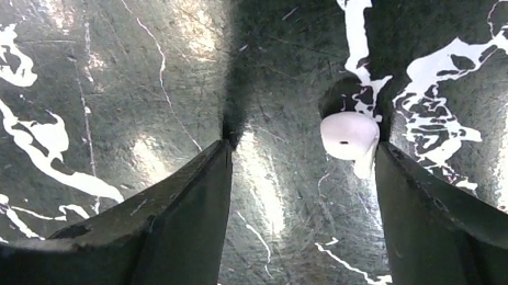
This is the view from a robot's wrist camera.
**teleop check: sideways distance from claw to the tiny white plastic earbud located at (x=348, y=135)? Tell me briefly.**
0.016 m to the right, approximately.

